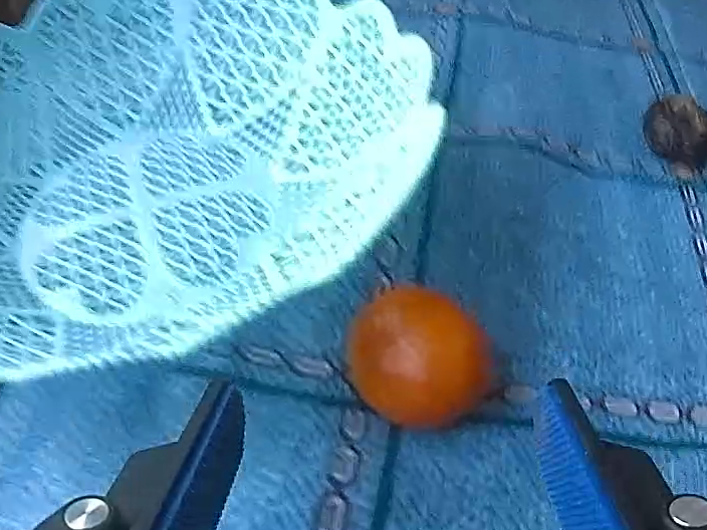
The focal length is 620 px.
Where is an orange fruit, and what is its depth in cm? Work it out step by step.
Pixel: (417, 354)
Endpoints: (372, 296), (462, 419)
Size in the image = √((462 - 372)² + (419 - 296)²) = 152 px
True size ≈ 4.0 cm
Depth = focal length × true size / size in the image = 620 × 4.0 / 152 = 16.3 cm
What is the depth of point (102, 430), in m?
0.16
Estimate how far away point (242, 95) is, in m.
0.26
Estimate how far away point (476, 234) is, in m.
0.22
